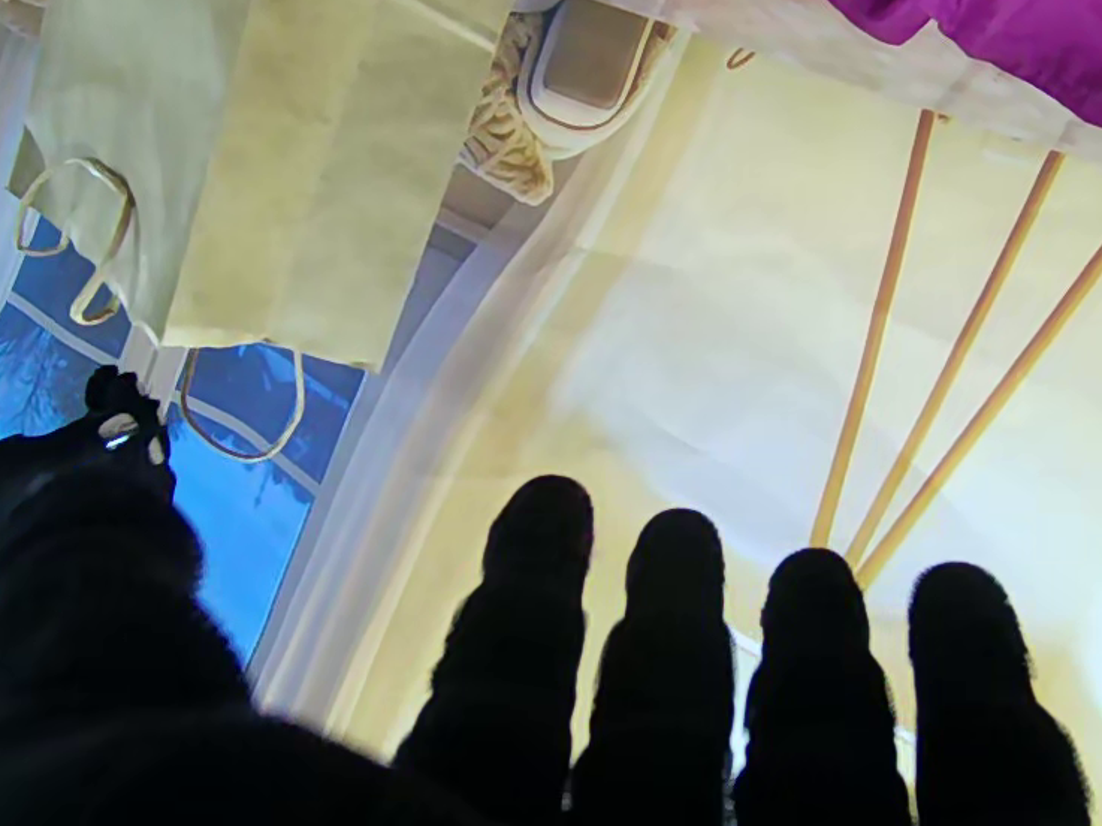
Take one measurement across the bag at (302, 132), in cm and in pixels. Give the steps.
Actual span ≈ 20.5 cm
Edge pixels: (36, 79), (454, 163)
Span in the image = √((454 - 36)² + (163 - 79)²) = 426 px
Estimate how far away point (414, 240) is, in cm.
37.3
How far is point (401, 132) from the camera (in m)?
0.34
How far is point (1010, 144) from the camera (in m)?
0.59
